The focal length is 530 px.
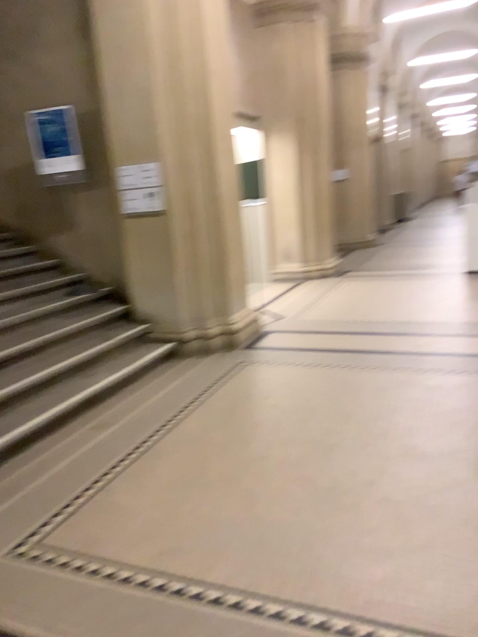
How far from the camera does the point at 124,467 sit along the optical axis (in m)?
3.02

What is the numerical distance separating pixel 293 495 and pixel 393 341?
268 centimetres

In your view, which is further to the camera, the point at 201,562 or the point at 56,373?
the point at 56,373

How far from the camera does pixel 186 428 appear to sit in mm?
3478

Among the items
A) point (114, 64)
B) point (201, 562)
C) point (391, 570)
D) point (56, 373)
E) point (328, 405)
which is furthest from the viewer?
point (114, 64)

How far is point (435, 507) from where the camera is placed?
7.88 ft

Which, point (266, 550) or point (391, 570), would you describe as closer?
point (391, 570)

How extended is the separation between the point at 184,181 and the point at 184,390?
1.98 meters

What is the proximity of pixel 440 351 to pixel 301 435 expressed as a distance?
198 cm

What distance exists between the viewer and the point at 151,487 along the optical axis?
2779 millimetres

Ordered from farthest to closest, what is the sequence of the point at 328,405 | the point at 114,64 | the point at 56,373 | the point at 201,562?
the point at 114,64
the point at 56,373
the point at 328,405
the point at 201,562

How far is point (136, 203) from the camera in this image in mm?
4893

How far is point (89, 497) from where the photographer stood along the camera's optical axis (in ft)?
8.99

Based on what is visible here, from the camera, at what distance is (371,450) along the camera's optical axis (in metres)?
2.97

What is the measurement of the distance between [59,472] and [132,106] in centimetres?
321

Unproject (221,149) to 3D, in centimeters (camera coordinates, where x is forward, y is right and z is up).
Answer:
(496, -16, 160)

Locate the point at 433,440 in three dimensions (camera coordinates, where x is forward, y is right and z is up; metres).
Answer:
(3.02, 1.12, -0.70)

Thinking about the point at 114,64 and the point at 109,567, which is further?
the point at 114,64

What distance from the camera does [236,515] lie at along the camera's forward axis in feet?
8.12

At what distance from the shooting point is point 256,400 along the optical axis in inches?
151

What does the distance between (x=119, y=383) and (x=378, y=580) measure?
9.18 feet

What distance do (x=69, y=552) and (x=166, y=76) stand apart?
391cm

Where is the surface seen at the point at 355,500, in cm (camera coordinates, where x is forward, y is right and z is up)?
(251, 56, -87)
